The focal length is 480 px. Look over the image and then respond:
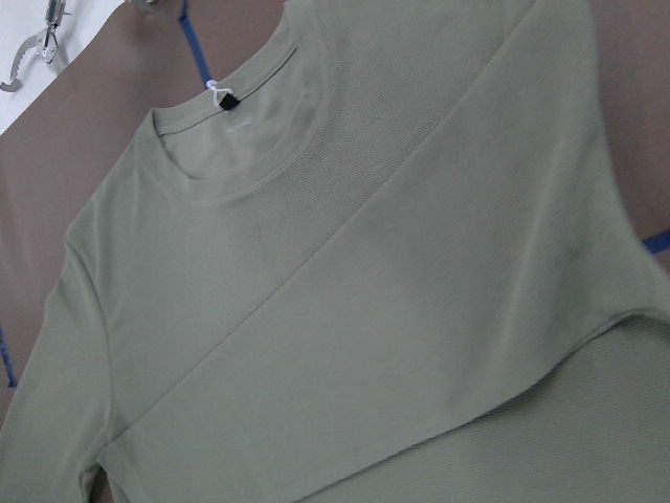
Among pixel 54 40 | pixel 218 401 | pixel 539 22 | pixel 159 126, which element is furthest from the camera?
pixel 54 40

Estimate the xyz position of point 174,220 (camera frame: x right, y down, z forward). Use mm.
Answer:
(-149, -27, 444)

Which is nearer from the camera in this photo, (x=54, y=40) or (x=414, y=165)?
(x=414, y=165)

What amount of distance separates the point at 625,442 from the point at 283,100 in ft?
1.090

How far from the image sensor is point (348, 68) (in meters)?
0.364

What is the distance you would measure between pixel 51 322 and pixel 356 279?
372 mm

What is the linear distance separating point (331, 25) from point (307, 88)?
0.050 metres

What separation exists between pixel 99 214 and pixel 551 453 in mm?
451

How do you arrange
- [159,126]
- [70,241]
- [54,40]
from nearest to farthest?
[159,126] < [70,241] < [54,40]

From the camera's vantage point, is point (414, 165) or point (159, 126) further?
point (159, 126)

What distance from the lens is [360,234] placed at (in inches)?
14.08

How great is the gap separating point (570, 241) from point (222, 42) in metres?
0.324

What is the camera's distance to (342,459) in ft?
1.186

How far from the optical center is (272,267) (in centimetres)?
39.4

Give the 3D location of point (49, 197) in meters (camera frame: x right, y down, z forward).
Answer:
(-0.315, -0.058, 0.532)

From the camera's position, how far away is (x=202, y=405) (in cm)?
42.7

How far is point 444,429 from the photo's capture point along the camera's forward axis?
0.325m

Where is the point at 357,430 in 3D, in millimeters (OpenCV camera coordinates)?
(16, 133, 357)

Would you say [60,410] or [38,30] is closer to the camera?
[60,410]

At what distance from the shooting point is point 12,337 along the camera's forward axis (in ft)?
1.852

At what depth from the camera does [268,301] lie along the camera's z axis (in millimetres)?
395

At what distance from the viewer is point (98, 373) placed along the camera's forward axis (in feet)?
1.615

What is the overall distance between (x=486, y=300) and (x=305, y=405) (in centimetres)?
16.3
